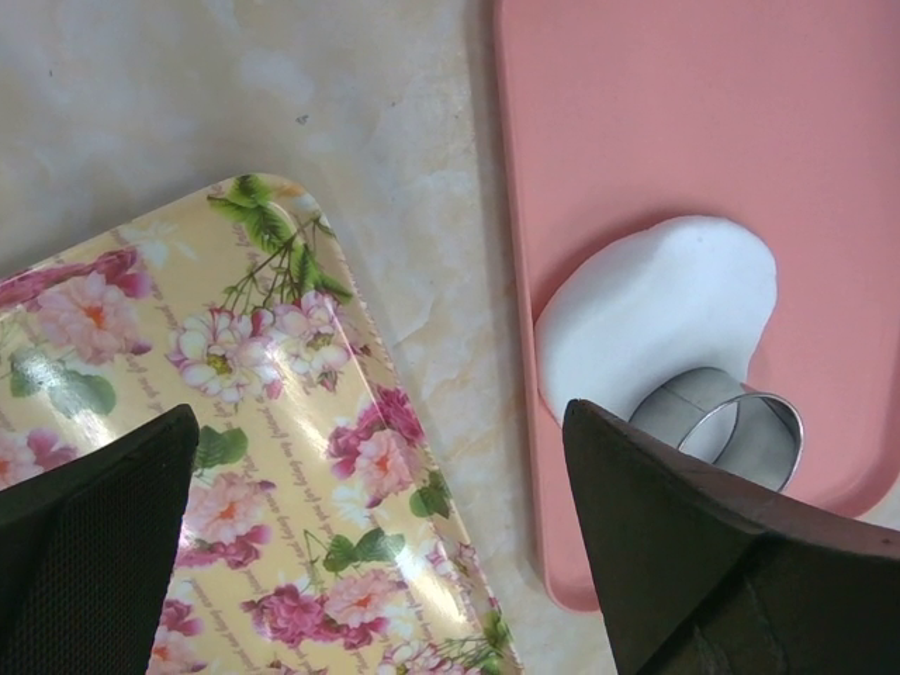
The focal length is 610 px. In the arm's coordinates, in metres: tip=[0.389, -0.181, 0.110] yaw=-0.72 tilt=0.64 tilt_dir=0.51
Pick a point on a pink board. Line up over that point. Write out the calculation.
Pink board: at (765, 113)
Where the gripper would land: (328, 327)
Gap right in the picture ≈ 0.187 m
Gap up in the picture ≈ 0.083 m
Picture right, in the arm's axes = (cos(yaw), sin(yaw)) = (cos(-0.72), sin(-0.72)) = (0.752, -0.659)
Picture up, in the arm's axes = (-sin(yaw), cos(yaw)) = (0.659, 0.752)
Move = gap right * picture right + gap up * picture up = 0.187 * (0.752, -0.659) + 0.083 * (0.659, 0.752) = (0.195, -0.061) m
Target = tip + move = (0.389, -0.181) + (0.195, -0.061) = (0.584, -0.242) m
Distance to move = sqrt(0.195^2 + (-0.061)^2) = 0.204 m
Already lined up (within 0.02 m)? 0.204 >= 0.02, so no
